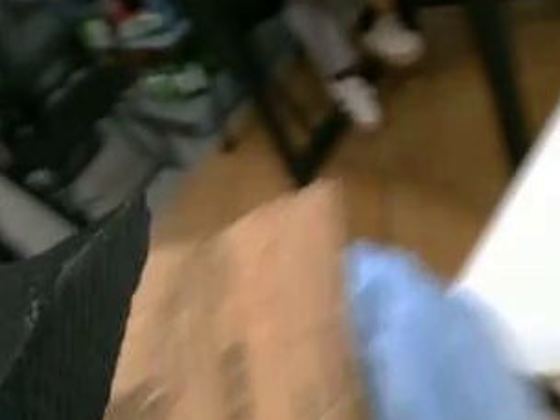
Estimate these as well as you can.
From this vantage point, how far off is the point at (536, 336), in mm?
I'd estimate 307 millimetres.
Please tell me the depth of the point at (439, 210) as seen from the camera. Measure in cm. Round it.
Somewhere near 160 centimetres.
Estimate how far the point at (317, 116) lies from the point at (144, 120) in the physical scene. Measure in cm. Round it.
117 centimetres or so.
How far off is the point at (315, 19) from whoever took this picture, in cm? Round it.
I'd say 185 centimetres.
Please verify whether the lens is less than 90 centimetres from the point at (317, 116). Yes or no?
No
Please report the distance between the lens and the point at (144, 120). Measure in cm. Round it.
I'd say 298 centimetres.
